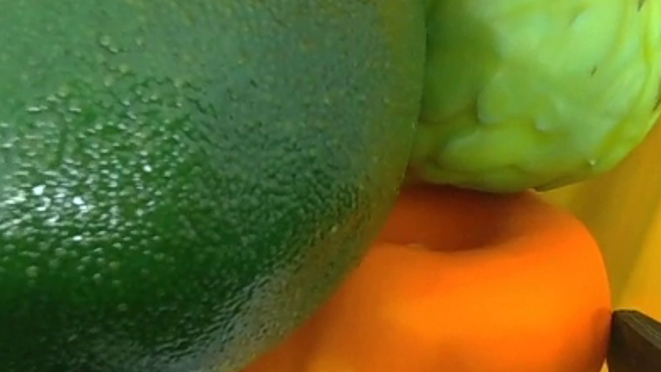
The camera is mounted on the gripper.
Turning the photo upside down by spinning it 180 degrees, on which side would the avocado appear, left or right?
A) right B) left
A) right
If a banner gradually covered the image from the top down, which of the avocado or the orange fruit at (429,342) would be hidden first?
A) the avocado B) the orange fruit
A) the avocado
Suppose the avocado stays put and the orange fruit at (429,342) is blown away from it. Would the orange fruit at (429,342) drift to the right in the photo?
A) no B) yes
B) yes
